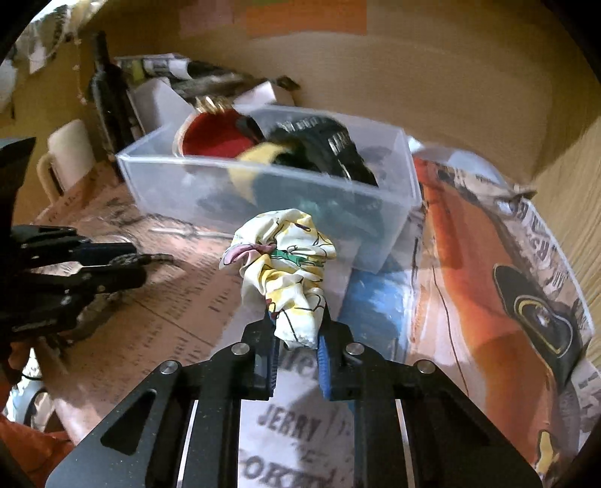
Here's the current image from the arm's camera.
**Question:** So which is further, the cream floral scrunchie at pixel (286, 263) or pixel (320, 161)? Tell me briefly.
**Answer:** Pixel (320, 161), by depth.

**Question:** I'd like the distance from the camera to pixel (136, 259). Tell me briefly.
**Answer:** Pixel (136, 259) sits about 15.3 centimetres away.

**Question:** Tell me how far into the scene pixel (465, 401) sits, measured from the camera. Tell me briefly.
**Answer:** Pixel (465, 401) sits about 4.4 centimetres away.

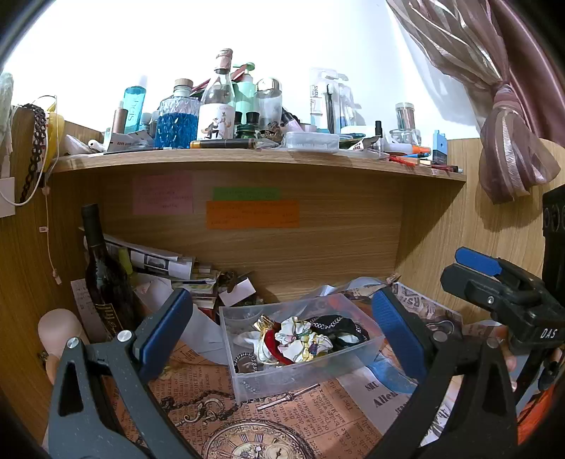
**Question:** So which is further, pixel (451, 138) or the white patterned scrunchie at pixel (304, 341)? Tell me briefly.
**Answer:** Pixel (451, 138), by depth.

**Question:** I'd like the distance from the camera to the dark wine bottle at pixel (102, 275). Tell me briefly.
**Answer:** The dark wine bottle at pixel (102, 275) sits about 21.3 centimetres away.

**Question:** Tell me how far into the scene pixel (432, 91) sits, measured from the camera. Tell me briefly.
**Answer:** Pixel (432, 91) sits about 40.8 centimetres away.

